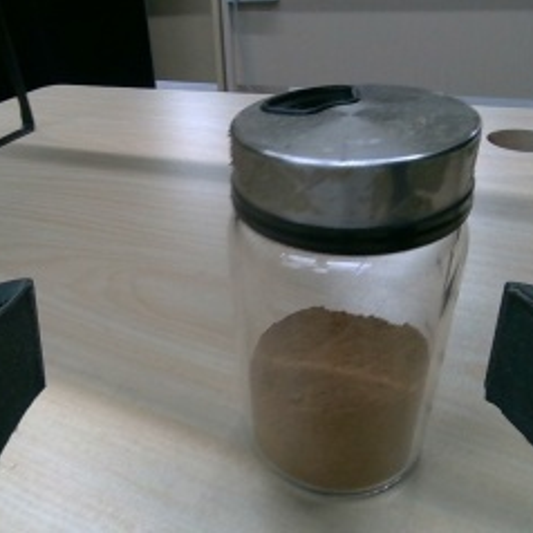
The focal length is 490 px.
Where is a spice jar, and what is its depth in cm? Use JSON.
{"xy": [354, 157], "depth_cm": 9.1}
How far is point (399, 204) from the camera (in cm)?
9.3
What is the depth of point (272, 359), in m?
0.128
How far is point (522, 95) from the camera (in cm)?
135.6
